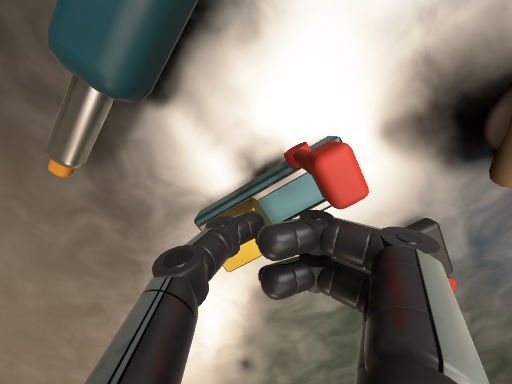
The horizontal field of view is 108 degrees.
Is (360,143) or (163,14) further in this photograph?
(360,143)

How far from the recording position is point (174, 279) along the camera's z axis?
0.221 feet

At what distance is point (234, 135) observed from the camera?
0.183 metres

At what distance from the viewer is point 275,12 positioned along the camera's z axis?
15.3cm

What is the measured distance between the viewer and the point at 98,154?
18.6cm

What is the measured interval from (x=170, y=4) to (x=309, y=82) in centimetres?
11.6

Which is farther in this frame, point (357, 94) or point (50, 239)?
point (50, 239)

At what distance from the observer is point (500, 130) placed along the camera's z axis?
0.493 ft

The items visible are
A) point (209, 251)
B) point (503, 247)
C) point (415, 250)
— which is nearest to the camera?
point (415, 250)

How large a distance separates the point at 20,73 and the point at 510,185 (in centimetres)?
43.4

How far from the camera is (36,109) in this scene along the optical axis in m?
0.172

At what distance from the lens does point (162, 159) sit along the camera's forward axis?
0.189 m

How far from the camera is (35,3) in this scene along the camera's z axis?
148 millimetres

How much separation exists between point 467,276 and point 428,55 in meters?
0.276

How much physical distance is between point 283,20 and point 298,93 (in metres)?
0.057

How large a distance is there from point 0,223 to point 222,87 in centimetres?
28.8

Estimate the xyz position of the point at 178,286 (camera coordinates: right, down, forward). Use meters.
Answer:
(-0.027, 0.033, 0.065)

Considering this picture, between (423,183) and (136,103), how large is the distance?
30.3cm

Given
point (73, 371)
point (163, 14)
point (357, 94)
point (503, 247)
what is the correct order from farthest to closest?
point (73, 371) → point (503, 247) → point (357, 94) → point (163, 14)

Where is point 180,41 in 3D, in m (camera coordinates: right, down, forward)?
(-0.064, -0.127, 0.158)

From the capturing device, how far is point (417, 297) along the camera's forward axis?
0.146ft

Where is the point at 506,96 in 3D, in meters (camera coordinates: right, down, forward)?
(0.192, -0.073, 0.143)

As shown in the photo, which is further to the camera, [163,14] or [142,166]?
[142,166]
